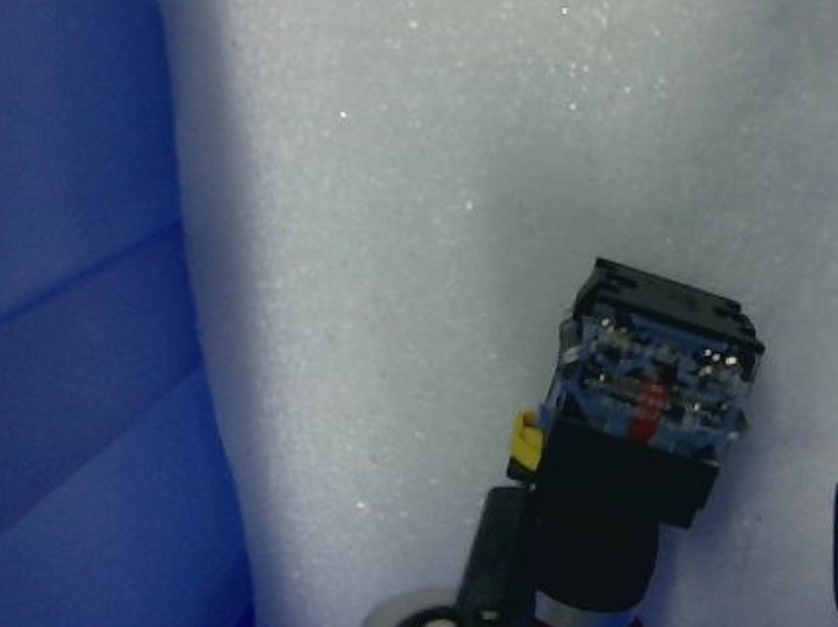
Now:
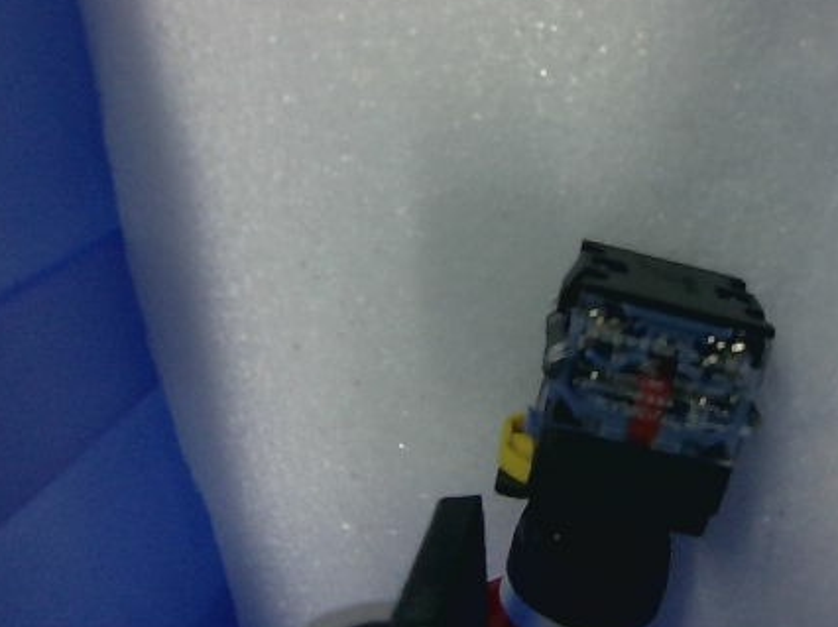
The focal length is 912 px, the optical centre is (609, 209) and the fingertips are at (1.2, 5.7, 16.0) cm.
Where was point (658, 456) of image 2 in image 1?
[654, 453]
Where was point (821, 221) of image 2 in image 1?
[811, 254]
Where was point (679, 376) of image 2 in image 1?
[678, 383]
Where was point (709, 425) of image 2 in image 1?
[701, 428]
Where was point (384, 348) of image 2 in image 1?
[411, 344]
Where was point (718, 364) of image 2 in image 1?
[713, 374]
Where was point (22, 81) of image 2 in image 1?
[103, 87]
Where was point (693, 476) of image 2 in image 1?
[684, 474]
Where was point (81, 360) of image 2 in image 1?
[137, 339]
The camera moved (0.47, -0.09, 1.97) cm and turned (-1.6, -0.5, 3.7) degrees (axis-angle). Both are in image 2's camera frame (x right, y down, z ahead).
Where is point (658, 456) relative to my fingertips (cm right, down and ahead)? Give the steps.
Same point in image 1: (654, 453)
Lens distortion: small
Corrected for the turn = (654, 453) rotated by (1.6, 0.5, -3.7) degrees = (676, 422)
Disparity in y = 422 - 456 = -34 px
Pixels from centre = 422 - 209 = 213 px
Depth = (focal length * move down - pixels from centre * move ahead) / disparity = (912 * (-0.09) - 213 * 1.97) / (-34) = (-82.08 - 419.61) / (-34) = -501.69 / (-34) = 14.8 cm
Right of the camera = (x - centre x) * depth / focal length = (658 - 609) * 14.8 / 912 = 0.8 cm
Down from the camera = (y - centre y) * depth / focal length = (456 - 209) * 14.8 / 912 = 4.0 cm
Offset = (right, down, depth) - fingertips = (0.8, 4.0, 14.8) - (1.2, 5.7, 16.0) = (-0.4, -1.7, -1.2) cm
Between the fingers? no
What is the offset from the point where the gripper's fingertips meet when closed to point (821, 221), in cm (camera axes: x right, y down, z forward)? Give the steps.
Same point in image 1: (811, 254)
Lens distortion: small
Corrected for the turn = (811, 254) rotated by (1.6, 0.5, -3.7) degrees = (821, 215)
Disparity in y = 215 - 221 = -6 px, too small to triangulate
Depth ≈ 17.0 cm
Right of the camera = (x - centre x) * depth / focal length = (821 - 609) * 17.0 / 912 = 4.0 cm
Down from the camera = (y - centre y) * depth / focal length = (221 - 209) * 17.0 / 912 = 0.2 cm
Offset = (right, down, depth) - fingertips = (4.0, 0.2, 17.0) - (1.2, 5.7, 16.0) = (2.8, -5.5, 1.0) cm
Between the fingers? no
